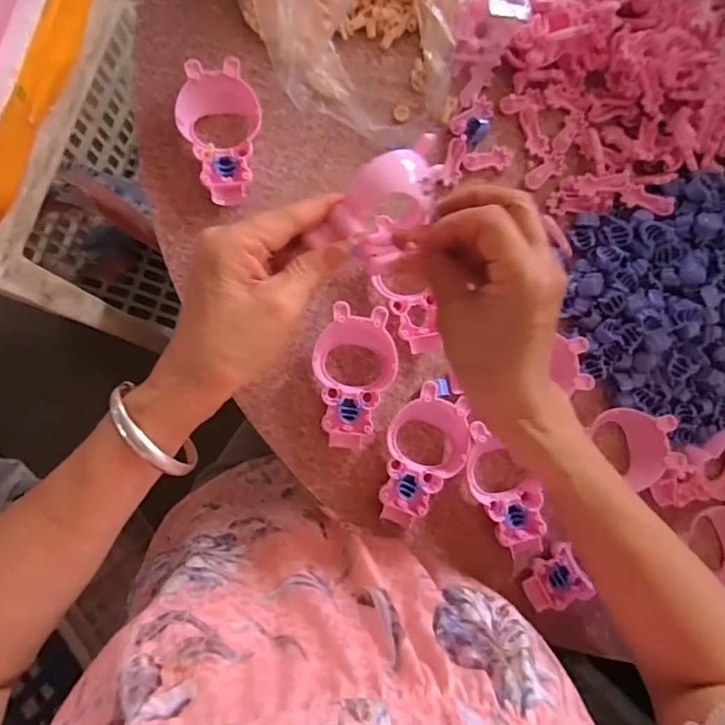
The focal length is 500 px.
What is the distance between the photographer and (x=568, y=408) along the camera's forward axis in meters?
0.29

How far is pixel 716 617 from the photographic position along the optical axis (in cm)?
29.3

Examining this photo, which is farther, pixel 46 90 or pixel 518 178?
pixel 518 178

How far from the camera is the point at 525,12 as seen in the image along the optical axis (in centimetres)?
37.0

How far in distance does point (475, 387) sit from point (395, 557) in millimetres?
124

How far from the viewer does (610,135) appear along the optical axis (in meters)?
0.42

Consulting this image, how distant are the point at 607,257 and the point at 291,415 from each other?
0.27 meters

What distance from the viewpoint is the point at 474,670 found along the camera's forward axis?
222 millimetres

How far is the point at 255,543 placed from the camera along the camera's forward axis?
356mm

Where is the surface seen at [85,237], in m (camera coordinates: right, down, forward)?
(-0.596, -0.270, 1.071)

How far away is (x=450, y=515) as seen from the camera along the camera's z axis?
38.5cm

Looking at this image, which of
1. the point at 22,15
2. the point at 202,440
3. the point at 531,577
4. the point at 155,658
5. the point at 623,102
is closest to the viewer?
the point at 155,658

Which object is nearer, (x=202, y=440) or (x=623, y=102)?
(x=623, y=102)

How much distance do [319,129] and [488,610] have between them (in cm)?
36.3

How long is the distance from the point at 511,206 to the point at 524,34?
0.738ft

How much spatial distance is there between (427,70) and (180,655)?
43.1cm

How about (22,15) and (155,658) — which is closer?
(155,658)

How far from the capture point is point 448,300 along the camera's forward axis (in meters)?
0.28

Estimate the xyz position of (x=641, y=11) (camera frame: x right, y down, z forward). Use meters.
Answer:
(0.230, -0.289, 0.410)

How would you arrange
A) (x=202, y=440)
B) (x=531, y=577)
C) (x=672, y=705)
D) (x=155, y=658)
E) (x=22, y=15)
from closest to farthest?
(x=155, y=658)
(x=22, y=15)
(x=672, y=705)
(x=531, y=577)
(x=202, y=440)

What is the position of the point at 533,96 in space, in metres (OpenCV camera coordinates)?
(0.142, -0.221, 0.413)

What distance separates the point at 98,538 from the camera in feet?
0.92

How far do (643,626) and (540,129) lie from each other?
1.239 ft
